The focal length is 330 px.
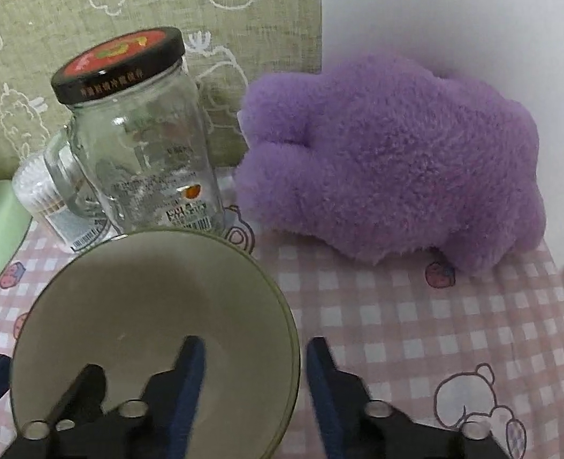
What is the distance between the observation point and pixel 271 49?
21.2cm

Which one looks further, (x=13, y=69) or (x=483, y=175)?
(x=13, y=69)

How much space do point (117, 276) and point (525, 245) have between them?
261 mm

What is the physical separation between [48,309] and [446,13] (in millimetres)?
302

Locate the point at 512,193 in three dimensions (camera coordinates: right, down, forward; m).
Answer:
(0.145, -0.026, 0.170)

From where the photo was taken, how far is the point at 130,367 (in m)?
0.144

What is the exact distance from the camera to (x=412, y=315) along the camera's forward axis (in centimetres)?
18.9

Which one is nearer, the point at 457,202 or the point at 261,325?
the point at 261,325

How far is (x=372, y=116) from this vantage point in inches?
6.84

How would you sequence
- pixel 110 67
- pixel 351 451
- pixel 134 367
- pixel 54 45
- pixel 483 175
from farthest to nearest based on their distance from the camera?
1. pixel 54 45
2. pixel 483 175
3. pixel 134 367
4. pixel 110 67
5. pixel 351 451

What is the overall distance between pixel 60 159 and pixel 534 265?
0.350 m

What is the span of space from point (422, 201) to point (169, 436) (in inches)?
6.59

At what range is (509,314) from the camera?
0.184 m

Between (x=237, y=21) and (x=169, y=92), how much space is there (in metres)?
0.098

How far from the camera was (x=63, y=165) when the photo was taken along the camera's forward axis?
172 millimetres

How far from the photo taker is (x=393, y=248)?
19.9cm

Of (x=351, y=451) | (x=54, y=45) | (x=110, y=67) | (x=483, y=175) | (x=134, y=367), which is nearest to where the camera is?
(x=351, y=451)

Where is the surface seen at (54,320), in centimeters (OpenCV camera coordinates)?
(-10.7, 4.1, 12.5)

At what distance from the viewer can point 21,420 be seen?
86 mm

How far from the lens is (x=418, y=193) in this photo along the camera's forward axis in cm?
17.4

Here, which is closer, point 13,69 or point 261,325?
point 261,325

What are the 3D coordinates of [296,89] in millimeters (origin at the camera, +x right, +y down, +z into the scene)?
(10, -91, 201)

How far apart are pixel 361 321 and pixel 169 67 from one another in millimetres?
172
